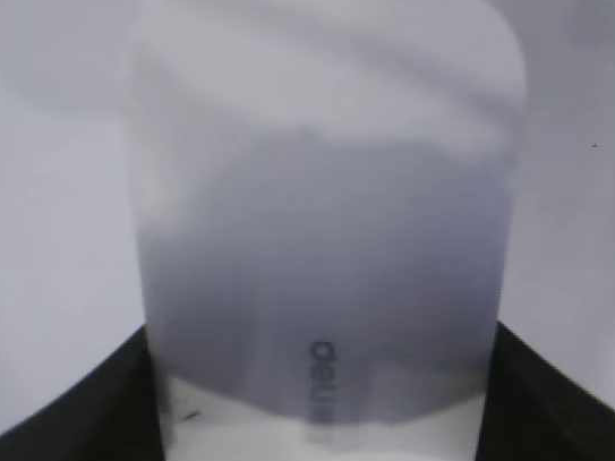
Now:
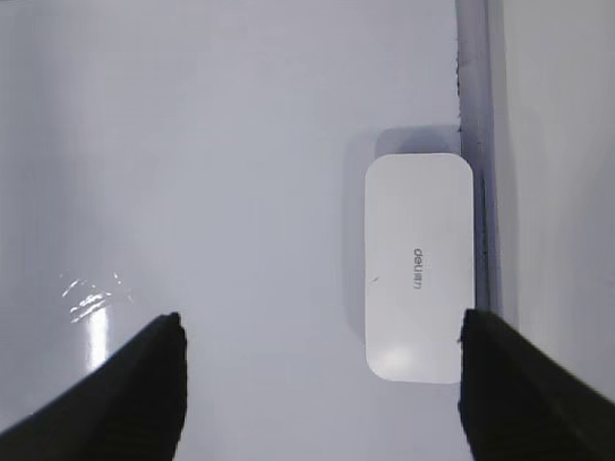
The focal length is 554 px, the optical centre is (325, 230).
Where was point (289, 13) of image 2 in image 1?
out of view
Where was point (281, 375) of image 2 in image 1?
hidden
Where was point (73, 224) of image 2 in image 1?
out of view
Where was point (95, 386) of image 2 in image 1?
on the gripper
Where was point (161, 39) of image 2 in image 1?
out of view
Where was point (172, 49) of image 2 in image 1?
out of view
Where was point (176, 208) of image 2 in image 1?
out of view
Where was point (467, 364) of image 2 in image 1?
on the gripper
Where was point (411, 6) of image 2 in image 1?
out of view
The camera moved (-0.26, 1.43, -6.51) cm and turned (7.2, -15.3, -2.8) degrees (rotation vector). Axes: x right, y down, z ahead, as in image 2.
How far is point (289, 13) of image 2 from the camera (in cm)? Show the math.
In image 1: out of view, so can't triangulate
Depth by eye ≈ 36.2 cm
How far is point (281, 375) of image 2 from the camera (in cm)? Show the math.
In image 1: hidden, so can't triangulate
Depth by eye ≈ 35.8 cm
